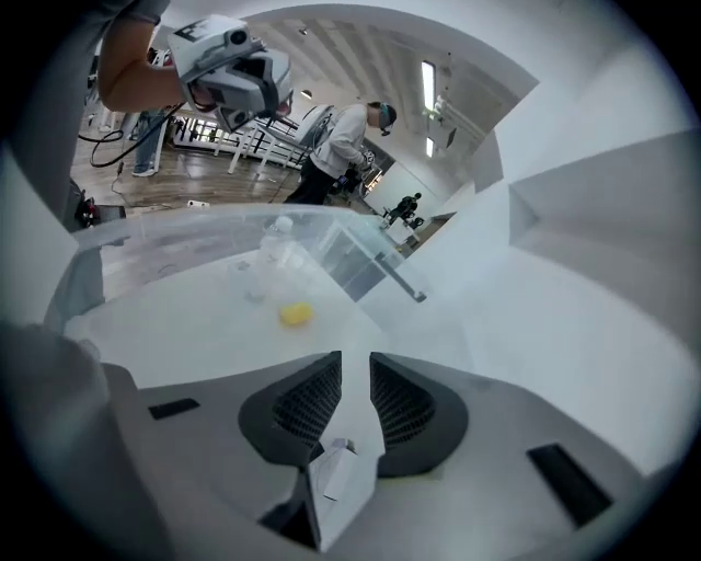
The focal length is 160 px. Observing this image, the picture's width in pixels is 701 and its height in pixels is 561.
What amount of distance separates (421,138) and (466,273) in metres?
5.377

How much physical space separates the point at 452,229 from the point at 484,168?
0.380 m

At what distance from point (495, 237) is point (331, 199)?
3657mm

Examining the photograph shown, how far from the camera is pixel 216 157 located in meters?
1.854

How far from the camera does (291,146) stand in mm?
2438

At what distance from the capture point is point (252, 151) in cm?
249.0

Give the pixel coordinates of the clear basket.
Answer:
[196,237]

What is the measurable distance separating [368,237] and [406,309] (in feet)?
0.713

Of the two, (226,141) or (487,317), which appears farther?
(226,141)

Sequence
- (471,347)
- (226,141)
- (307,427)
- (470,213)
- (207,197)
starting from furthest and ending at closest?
(226,141), (207,197), (470,213), (471,347), (307,427)

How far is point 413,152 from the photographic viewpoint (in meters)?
4.042

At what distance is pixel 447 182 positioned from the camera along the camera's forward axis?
13.106 ft

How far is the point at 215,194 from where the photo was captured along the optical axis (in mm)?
1445

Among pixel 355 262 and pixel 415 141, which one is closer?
pixel 355 262

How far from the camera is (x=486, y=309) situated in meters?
0.360

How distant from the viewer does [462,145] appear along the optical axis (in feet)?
8.120

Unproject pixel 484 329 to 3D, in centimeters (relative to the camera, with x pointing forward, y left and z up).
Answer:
(31.9, -31.1, -12.3)

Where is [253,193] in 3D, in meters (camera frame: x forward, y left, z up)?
(1.935, 1.345, 1.139)
